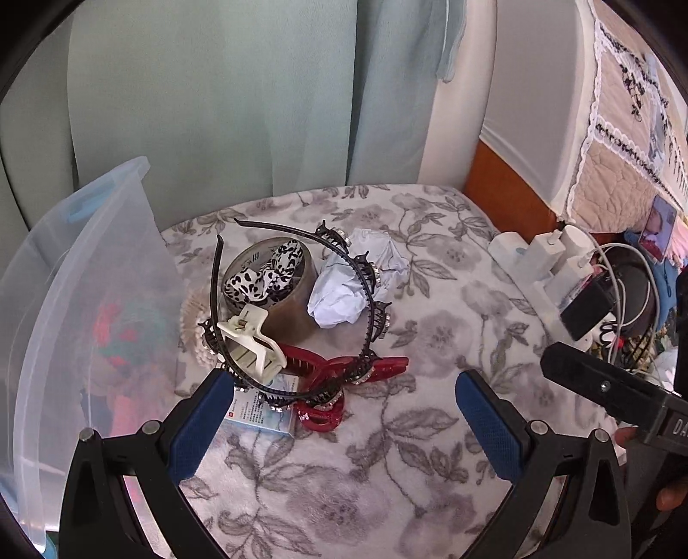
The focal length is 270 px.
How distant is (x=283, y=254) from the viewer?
7.30 inches

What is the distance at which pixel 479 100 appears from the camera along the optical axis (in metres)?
0.285

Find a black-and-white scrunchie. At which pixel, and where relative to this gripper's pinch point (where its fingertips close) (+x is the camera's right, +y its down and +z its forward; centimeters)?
[262,275], offset (-5.7, -4.9, 5.3)

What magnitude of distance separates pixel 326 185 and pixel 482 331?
11.30 inches

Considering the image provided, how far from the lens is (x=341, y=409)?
0.176 m

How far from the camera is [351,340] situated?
0.234 metres

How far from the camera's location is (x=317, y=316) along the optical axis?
19.8 centimetres

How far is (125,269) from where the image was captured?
0.144 meters

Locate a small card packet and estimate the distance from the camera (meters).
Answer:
(262, 415), 0.169 meters

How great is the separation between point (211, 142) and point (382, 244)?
247 mm

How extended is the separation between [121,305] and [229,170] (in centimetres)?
23.9

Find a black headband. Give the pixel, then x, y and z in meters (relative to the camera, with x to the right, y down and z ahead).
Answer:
(369, 296), at (0.018, 0.001, 0.172)

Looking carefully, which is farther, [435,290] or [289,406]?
[435,290]

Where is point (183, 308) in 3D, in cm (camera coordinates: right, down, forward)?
(-15.4, 1.2, 22.2)

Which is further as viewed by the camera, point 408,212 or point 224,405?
point 408,212

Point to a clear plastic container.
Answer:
[81, 310]

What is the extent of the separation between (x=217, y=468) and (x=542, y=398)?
0.297 meters

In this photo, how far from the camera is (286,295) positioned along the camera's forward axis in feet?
0.640

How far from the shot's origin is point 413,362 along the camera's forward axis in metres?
0.220

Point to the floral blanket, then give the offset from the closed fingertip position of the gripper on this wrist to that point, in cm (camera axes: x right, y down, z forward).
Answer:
(344, 464), offset (0.2, 9.1, 3.8)

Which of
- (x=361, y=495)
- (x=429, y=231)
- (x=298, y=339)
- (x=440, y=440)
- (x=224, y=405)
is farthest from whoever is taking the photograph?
(x=429, y=231)

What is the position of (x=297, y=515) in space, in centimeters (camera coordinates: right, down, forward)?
(-3.3, 16.2, 14.1)
